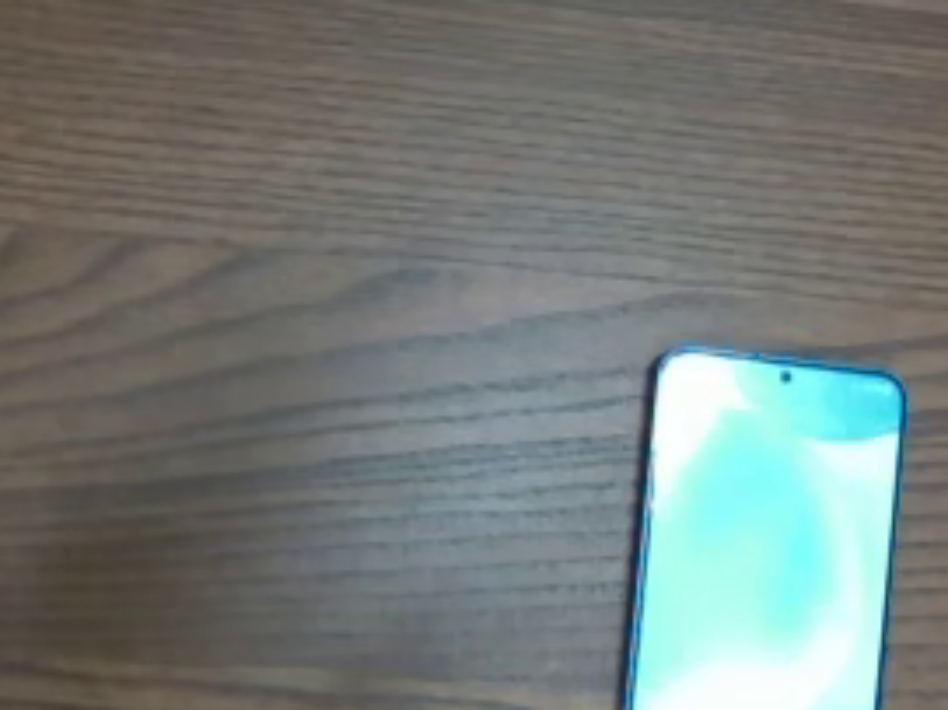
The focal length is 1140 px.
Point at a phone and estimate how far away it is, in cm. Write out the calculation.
Location: (774, 435)
Edge pixels: (633, 619), (884, 641)
Size in pixels = √((884 − 633)² + (641 − 619)²) = 252 px
Actual size ≈ 7.4 cm
Distance = focal length × actual size ÷ size in pixels = 1140 × 7.4 ÷ 252 = 33.5 cm
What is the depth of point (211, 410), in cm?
32.5
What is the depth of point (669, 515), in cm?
32.7
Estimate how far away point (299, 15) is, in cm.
33.1
